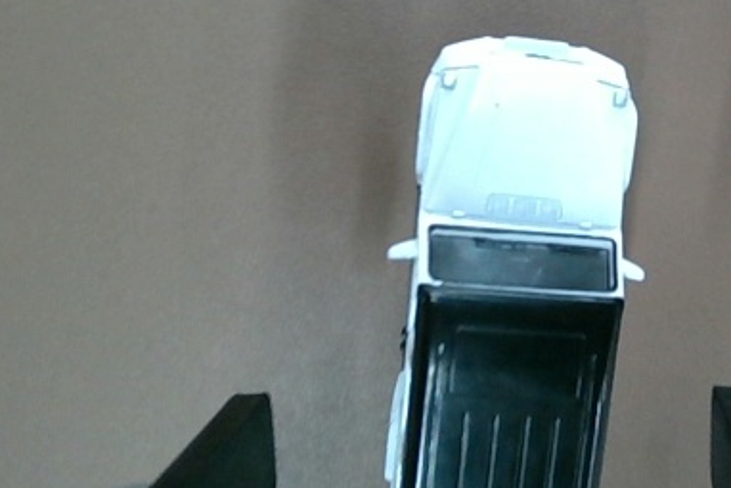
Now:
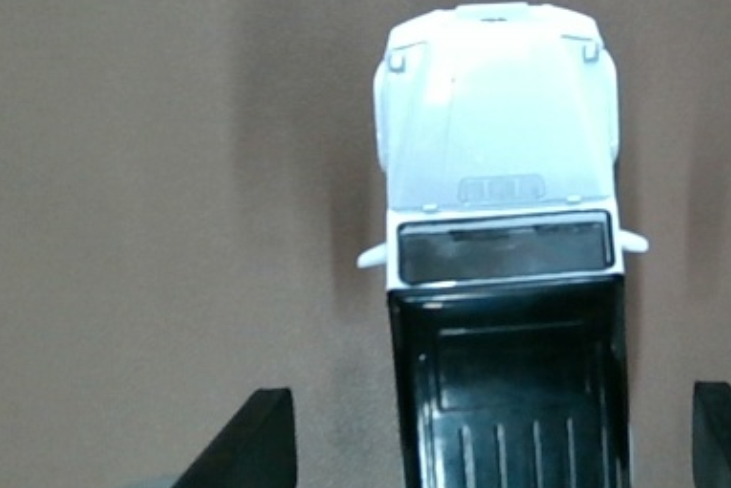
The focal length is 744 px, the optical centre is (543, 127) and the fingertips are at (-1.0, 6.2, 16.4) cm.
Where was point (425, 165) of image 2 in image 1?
[461, 176]
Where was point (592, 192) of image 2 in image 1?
[602, 222]
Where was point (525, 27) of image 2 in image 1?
[565, 68]
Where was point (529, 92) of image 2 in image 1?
[561, 122]
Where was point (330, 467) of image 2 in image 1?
[312, 430]
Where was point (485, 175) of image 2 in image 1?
[511, 193]
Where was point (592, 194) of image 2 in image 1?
[602, 223]
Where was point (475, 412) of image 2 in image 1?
[477, 401]
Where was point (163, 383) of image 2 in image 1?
[172, 333]
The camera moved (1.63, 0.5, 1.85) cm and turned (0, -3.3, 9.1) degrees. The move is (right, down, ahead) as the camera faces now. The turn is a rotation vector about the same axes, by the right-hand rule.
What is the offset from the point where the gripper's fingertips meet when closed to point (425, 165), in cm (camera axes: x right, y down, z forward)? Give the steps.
Match in image 1: (461, 176)
Lens distortion: small
With the camera's turn undone = (461, 176) rotated by (0, 3.3, -9.1) degrees = (513, 185)
Disparity in x = 513 - 425 = 88 px
Pixels from centre = 513 - 543 = -30 px
Depth = (focal length × move right - pixels from centre × move ahead) / disparity = (744 × 1.63 - (-30) × 1.85) / 88 = (1212.72 - (-55.5)) / 88 = 1268.22 / 88 = 14.4 cm
Right of the camera = (x - centre x) × depth / focal length = (425 - 543) × 14.4 / 744 = -2.3 cm
Down from the camera = (y - centre y) × depth / focal length = (165 - 127) × 14.4 / 744 = 0.7 cm
Offset = (right, down, depth) - fingertips = (-2.3, 0.7, 14.4) - (-1.0, 6.2, 16.4) = (-1.3, -5.5, -2.0) cm
Between the fingers? no
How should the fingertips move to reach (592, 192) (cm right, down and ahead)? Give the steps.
Match in image 1: (602, 222)
Lens distortion: small
With the camera's turn undone = (602, 222) rotated by (0, 3.3, -9.1) degrees = (660, 209)
Disparity in x = 660 - 592 = 68 px
Pixels from centre = 660 - 543 = 117 px
Depth = (focal length × move right - pixels from centre × move ahead) / disparity = (744 × 1.63 - 117 × 1.85) / 68 = (1212.72 - 216.45) / 68 = 996.27 / 68 = 14.7 cm
Right of the camera = (x - centre x) × depth / focal length = (592 - 543) × 14.7 / 744 = 1.0 cm
Down from the camera = (y - centre y) × depth / focal length = (192 - 127) × 14.7 / 744 = 1.3 cm
Offset = (right, down, depth) - fingertips = (1.0, 1.3, 14.7) - (-1.0, 6.2, 16.4) = (2.0, -4.9, -1.7) cm
Between the fingers? no
